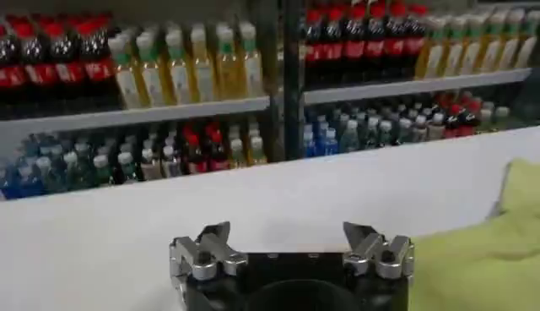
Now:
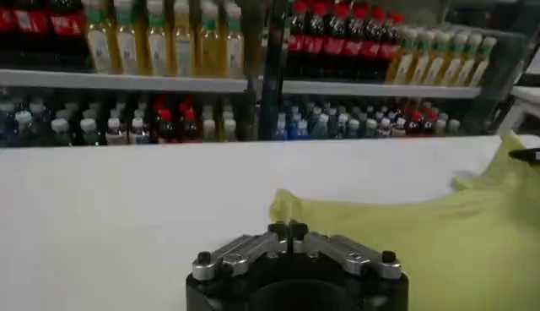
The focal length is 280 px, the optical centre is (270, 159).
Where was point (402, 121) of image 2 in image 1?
[440, 116]
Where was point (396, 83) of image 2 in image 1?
[428, 77]
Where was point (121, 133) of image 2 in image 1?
[154, 163]
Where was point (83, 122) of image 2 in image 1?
[120, 156]
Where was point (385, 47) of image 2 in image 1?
[410, 42]
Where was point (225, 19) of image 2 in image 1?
[241, 41]
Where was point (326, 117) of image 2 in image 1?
[354, 123]
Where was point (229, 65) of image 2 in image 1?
[249, 84]
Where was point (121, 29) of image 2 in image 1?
[146, 66]
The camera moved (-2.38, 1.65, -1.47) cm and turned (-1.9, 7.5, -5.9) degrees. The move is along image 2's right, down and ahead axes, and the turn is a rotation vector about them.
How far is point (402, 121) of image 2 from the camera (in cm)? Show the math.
In image 1: (440, 116)
Lens distortion: small
Without the rotation = (440, 116) rotated by (1.9, -7.5, 5.9) degrees = (398, 124)
Shift in x = 398 - 402 = -4 px, too small to triangulate
Depth by eye ≈ 112.6 cm
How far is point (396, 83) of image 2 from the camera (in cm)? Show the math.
In image 1: (428, 77)
Lens distortion: small
Without the rotation = (428, 77) rotated by (1.9, -7.5, 5.9) degrees = (391, 86)
Shift in x = 391 - 396 = -5 px, too small to triangulate
Depth by eye ≈ 103.5 cm
